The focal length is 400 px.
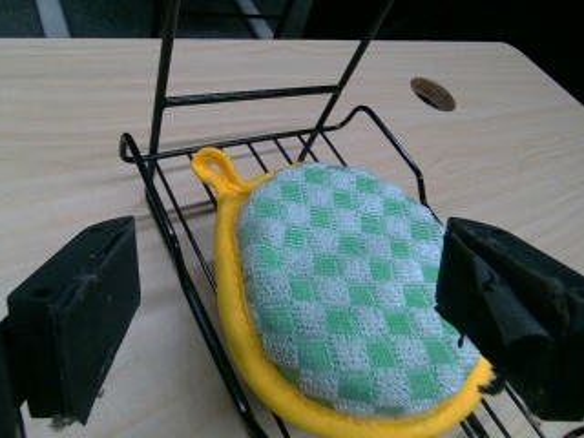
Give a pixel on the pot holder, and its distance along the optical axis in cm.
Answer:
(344,292), 14.6 cm

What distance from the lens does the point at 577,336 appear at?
0.066 meters

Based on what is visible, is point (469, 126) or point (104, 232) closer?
point (104, 232)

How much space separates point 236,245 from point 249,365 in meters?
0.045

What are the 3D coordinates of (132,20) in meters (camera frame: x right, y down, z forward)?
(-0.581, -0.721, 1.387)

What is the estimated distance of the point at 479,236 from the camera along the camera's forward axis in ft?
0.287

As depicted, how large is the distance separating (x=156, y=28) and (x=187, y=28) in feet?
1.251

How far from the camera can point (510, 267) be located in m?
0.079

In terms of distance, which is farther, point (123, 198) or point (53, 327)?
point (123, 198)

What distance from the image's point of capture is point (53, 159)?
0.206 meters

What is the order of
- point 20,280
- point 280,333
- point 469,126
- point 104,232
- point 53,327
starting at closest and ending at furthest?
1. point 53,327
2. point 104,232
3. point 280,333
4. point 20,280
5. point 469,126

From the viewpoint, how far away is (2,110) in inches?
8.32

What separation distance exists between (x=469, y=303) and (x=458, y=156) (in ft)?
0.966

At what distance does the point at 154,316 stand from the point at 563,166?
0.411 meters

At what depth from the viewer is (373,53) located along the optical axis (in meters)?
0.409

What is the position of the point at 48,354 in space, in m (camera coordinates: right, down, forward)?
(-0.039, 0.022, 0.060)

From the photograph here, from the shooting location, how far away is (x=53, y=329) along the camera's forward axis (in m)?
0.059

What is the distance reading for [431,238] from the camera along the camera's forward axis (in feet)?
0.578
